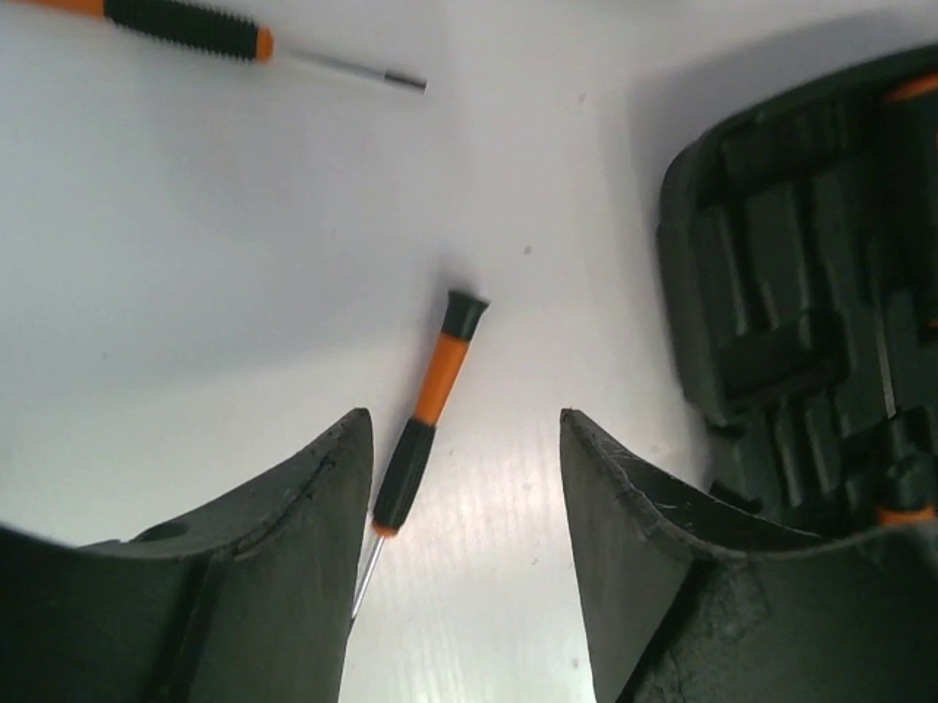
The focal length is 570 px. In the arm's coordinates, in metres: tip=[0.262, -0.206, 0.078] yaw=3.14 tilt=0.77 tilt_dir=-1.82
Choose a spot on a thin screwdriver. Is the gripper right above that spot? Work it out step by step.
Thin screwdriver: at (425, 418)
Where the gripper would land: (429, 383)
Gap right in the image: about -0.002 m
Gap up in the image: about -0.013 m
Image right, in the arm's axes = (cos(yaw), sin(yaw)) = (cos(3.14), sin(3.14)) = (-1.000, 0.002)
Image up, in the arm's axes = (-sin(yaw), cos(yaw)) = (-0.002, -1.000)
Move = gap right * image right + gap up * image up = -0.002 * (-1.000, 0.002) + (-0.013) * (-0.002, -1.000) = (0.002, 0.013) m
New position = tip + move = (0.262, -0.206) + (0.002, 0.013) = (0.264, -0.193) m
Length of the move = sqrt(0.002^2 + 0.013^2) = 0.013 m
Lined up (within 0.02 m)? 0.013 < 0.02, so yes
